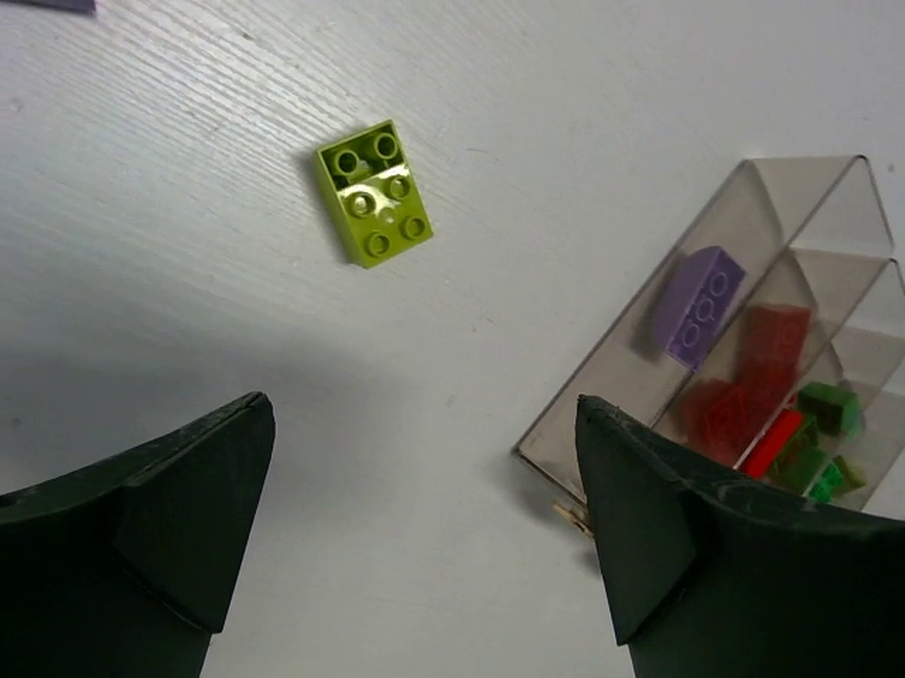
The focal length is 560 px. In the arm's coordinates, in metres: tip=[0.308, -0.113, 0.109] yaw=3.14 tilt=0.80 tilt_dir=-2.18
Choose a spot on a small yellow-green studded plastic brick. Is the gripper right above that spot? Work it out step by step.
Small yellow-green studded plastic brick: pixel (365, 180)
Spot straight below the gripper: (313, 333)
Offset right in the image ≈ 0.017 m
Offset up in the image ≈ 0.061 m
Image right, in the arm's axes = (cos(yaw), sin(yaw)) = (cos(3.14), sin(3.14)) = (-1.000, 0.002)
Image up, in the arm's axes = (-sin(yaw), cos(yaw)) = (-0.002, -1.000)
Move = offset right * image right + offset up * image up = 0.017 * (-1.000, 0.002) + 0.061 * (-0.002, -1.000) = (-0.017, -0.061) m
Goal = tip + move = (0.308, -0.113) + (-0.017, -0.061) = (0.291, -0.174) m
Distance to move = sqrt((-0.017)^2 + (-0.061)^2) = 0.063 m
Lined up (within 0.02 m)? 0.063 >= 0.02, so no
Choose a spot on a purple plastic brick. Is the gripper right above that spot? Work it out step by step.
Purple plastic brick: pixel (704, 283)
Spot straight below the gripper: (313, 333)
Offset right in the image ≈ 0.209 m
Offset up in the image ≈ 0.009 m
Image right, in the arm's axes = (cos(yaw), sin(yaw)) = (cos(3.14), sin(3.14)) = (-1.000, 0.002)
Image up, in the arm's axes = (-sin(yaw), cos(yaw)) = (-0.002, -1.000)
Move = offset right * image right + offset up * image up = 0.209 * (-1.000, 0.002) + 0.009 * (-0.002, -1.000) = (-0.209, -0.009) m
Goal = tip + move = (0.308, -0.113) + (-0.209, -0.009) = (0.099, -0.122) m
Distance to move = sqrt((-0.209)^2 + (-0.009)^2) = 0.209 m
Lined up (within 0.02 m)? 0.209 >= 0.02, so no
